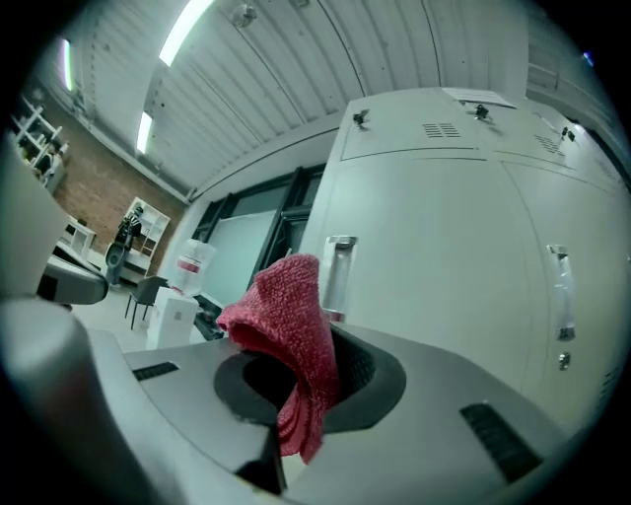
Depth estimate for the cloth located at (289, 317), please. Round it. Somewhere near 2 in.
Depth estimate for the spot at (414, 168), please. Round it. Somewhere near 7 in.
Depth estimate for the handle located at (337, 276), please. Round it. Somewhere near 7 in.
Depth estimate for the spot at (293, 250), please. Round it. Somewhere near 57 in.
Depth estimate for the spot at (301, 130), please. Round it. Somewhere near 57 in.
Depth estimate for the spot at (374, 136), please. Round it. Somewhere near 10 in.
